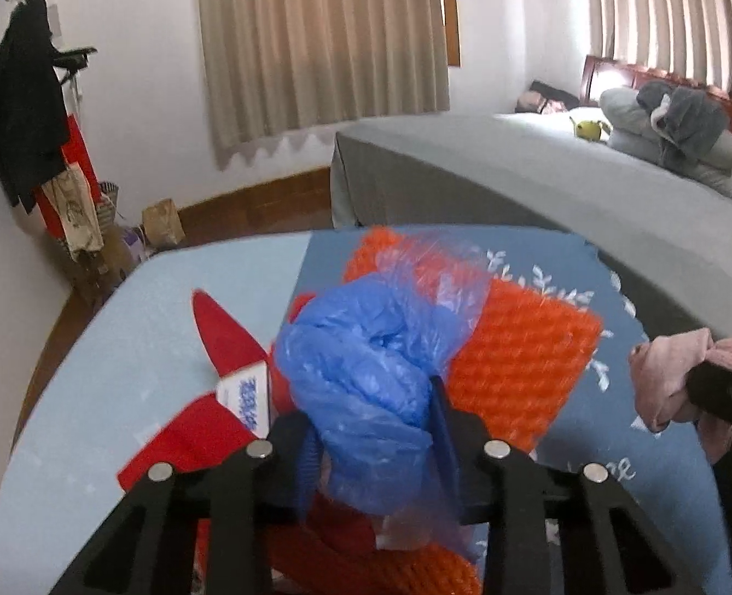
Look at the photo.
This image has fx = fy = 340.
point-to-point distance the crumpled blue plastic bag at (371, 378)–pixel (456, 47): 105 inches
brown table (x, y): not in the image
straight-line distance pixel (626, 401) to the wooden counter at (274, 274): can't see any wooden counter
d(pixel (538, 558), the blue-clothed counter at (119, 330)): 15 inches
